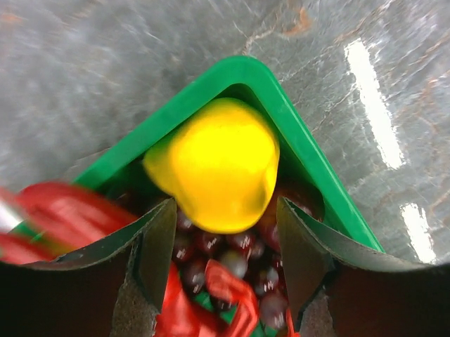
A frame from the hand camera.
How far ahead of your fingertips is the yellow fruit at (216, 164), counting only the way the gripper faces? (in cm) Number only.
0.6

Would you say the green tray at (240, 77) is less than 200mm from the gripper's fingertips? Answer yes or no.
Yes

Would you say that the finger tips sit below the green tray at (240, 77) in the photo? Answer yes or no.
Yes

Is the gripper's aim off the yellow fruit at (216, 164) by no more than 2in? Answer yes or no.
Yes

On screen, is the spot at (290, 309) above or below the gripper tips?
Below

